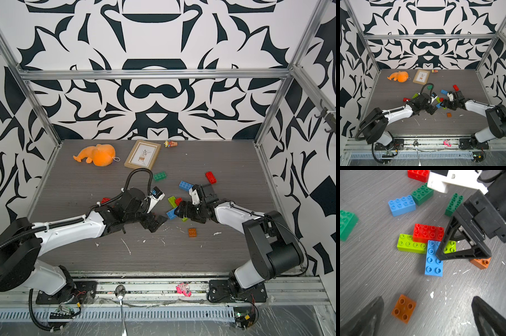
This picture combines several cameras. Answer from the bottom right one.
(1) From the wrist cam's point of view, where is the red brick @ (x=428, y=232) relative to the gripper's aim, horizontally and vertically?
Solution: Jog 0.2 inches right and 1.2 inches up.
(2) From the wrist cam's point of view, where is the orange-brown square brick @ (x=404, y=308) relative to the gripper's aim, horizontally and vertically?
Solution: Jog 1.4 inches left and 2.6 inches down.
(3) How far must the arm move sideways so the gripper is aligned with the blue brick @ (x=433, y=259)?
Solution: From here, 0.6 inches right.
(4) How far to go forward till I'm level with the red brick @ (x=428, y=232)?
Solution: Around 4.8 inches forward.
(5) If I'm looking through this camera, how far away is the blue brick @ (x=433, y=259)?
Solution: I'd say 6.8 inches.
(6) Can you tell how far the orange-brown square brick @ (x=404, y=308) is from the camera?
Solution: Estimated at 6.1 inches.
